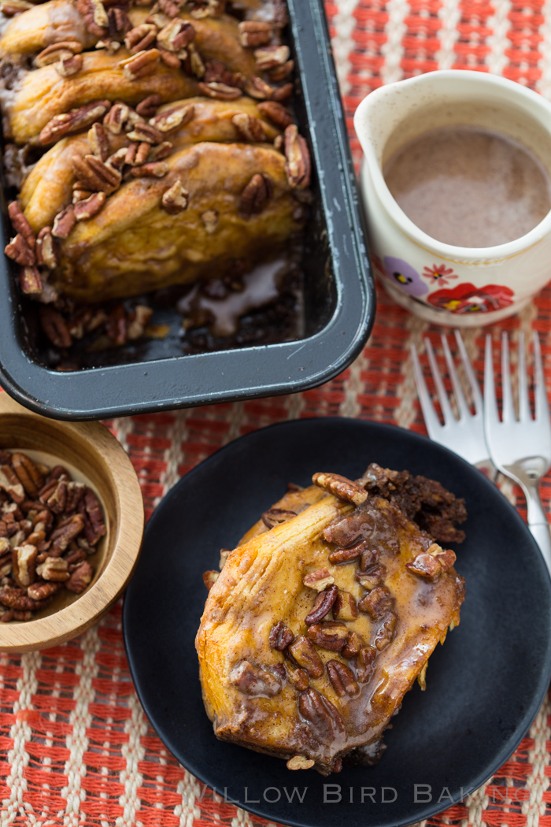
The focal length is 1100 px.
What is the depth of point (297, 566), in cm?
35.6
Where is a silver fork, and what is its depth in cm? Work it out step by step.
Position in the image: (452, 426)
Opposite edges: (429, 340), (491, 479)
Size in the image = √((491 - 429)² + (479 - 340)²) = 152 px
Actual size ≈ 5.9 cm
Distance = focal length × actual size / size in the image = 1100 × 5.9 / 152 = 42.7 cm
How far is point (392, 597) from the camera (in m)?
0.360
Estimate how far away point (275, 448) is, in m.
0.411
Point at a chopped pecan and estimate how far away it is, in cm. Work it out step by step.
Position in the image: (73, 120)
Opposite edges: (39, 137), (110, 103)
Size in the image = √((110 - 39)² + (137 - 103)²) = 79 px
Actual size ≈ 2.7 cm
Distance = focal length × actual size / size in the image = 1100 × 2.7 / 79 = 37.6 cm
